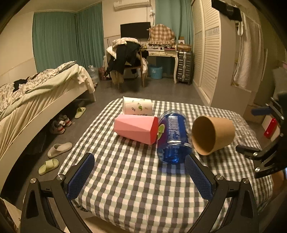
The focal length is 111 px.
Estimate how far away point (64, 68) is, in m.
0.956
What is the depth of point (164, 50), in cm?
181.9
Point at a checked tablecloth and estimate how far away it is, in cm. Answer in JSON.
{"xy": [125, 179], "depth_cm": 18.5}
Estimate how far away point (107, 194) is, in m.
0.160
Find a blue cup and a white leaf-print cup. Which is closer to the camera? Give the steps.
Blue cup: pixel (172, 136), depth: about 18.7 cm
White leaf-print cup: pixel (137, 108), depth: about 29.9 cm
Compare the depths: 18.7 < 29.9
Closer to the camera: blue cup
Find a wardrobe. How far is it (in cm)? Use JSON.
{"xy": [206, 54], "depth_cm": 125.9}
